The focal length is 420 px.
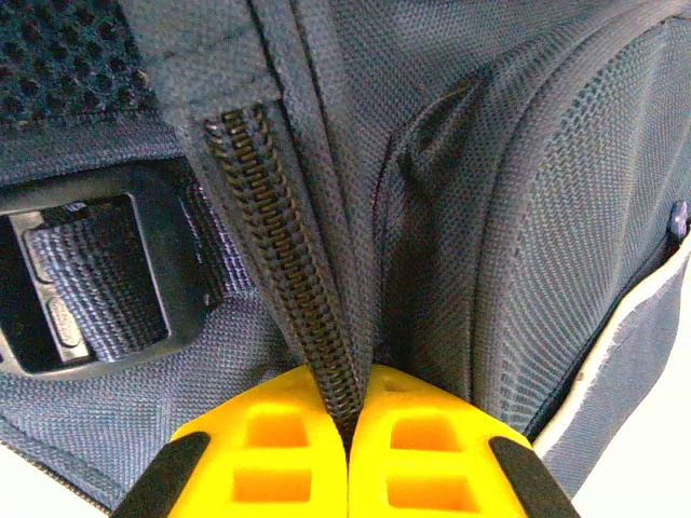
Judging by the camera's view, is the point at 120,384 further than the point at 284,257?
Yes

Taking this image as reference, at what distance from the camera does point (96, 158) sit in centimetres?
7.1

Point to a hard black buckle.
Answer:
(92,286)

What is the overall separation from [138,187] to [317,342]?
0.04 m

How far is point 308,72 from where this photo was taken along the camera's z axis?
0.06m

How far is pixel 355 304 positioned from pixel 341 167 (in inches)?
0.90

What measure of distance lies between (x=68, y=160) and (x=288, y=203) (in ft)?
0.13

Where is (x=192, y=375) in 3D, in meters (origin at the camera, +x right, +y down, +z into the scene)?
(-0.034, 0.026, 0.094)

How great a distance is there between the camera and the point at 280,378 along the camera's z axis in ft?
0.27

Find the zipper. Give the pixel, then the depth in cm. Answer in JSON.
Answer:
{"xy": [283, 259], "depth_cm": 6.4}

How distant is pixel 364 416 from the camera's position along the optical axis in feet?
0.23

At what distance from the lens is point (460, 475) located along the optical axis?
0.06m

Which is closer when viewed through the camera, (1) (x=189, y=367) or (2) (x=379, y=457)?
(2) (x=379, y=457)

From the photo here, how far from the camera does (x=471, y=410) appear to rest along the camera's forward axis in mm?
71

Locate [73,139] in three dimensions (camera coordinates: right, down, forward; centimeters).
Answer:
(-4.6, -2.0, 7.1)

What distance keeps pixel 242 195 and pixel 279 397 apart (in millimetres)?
37

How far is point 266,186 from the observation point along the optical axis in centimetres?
6.0

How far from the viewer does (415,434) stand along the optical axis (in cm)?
7.2
